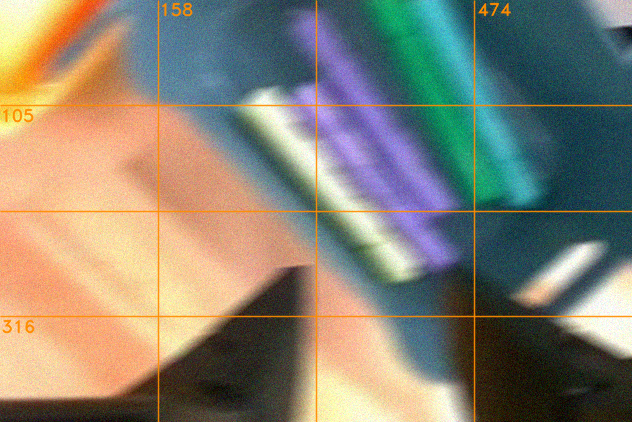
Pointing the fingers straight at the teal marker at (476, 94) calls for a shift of 6.0cm right and 1.3cm up.
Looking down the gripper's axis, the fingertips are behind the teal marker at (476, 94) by 15.6cm.
